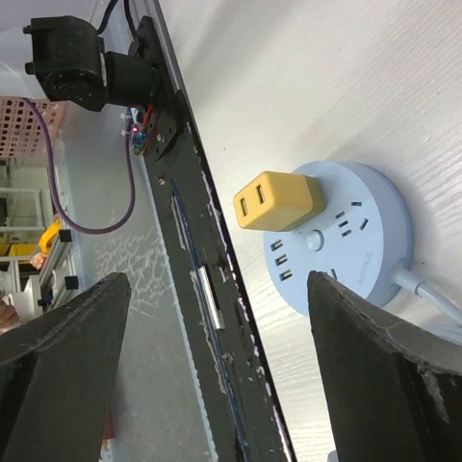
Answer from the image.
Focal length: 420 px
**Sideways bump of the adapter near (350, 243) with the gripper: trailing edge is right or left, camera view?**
Left

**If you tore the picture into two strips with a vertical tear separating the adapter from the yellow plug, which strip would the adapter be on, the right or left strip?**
Right

